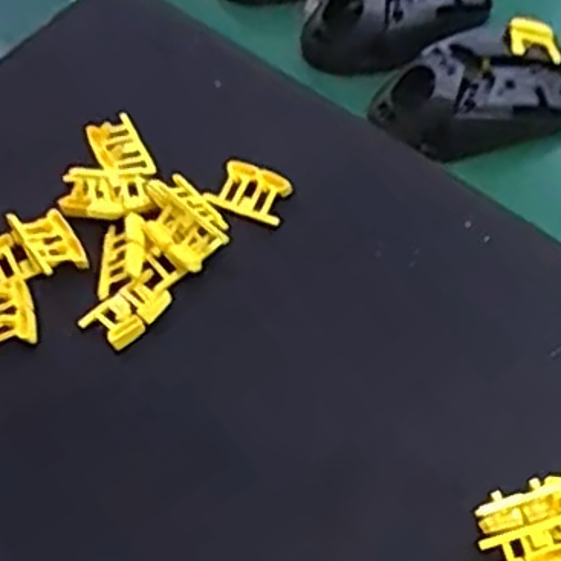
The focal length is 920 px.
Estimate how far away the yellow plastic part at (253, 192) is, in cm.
47.5
